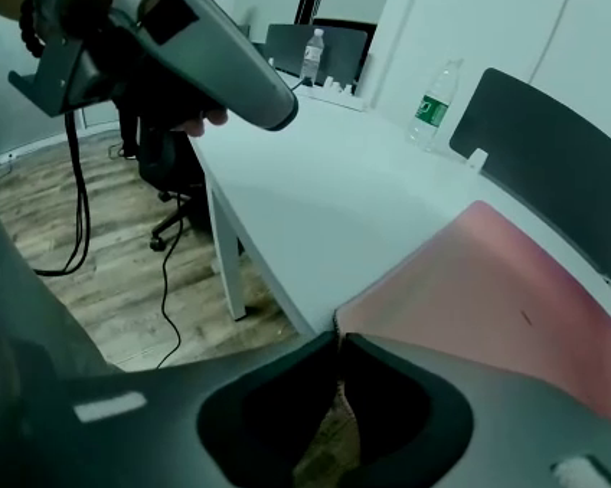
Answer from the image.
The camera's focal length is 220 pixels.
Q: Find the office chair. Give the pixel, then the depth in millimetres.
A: <170, 176>, 733mm
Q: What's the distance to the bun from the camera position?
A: not in view
